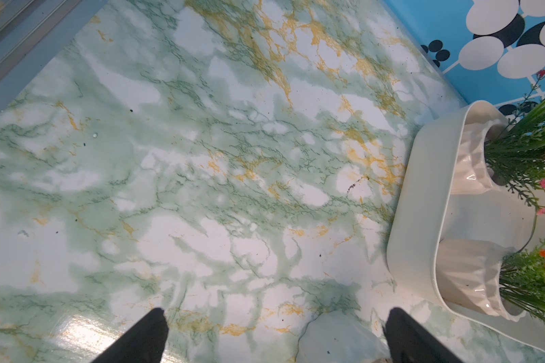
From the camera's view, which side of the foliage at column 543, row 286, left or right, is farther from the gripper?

right

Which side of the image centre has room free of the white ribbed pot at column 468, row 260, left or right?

left

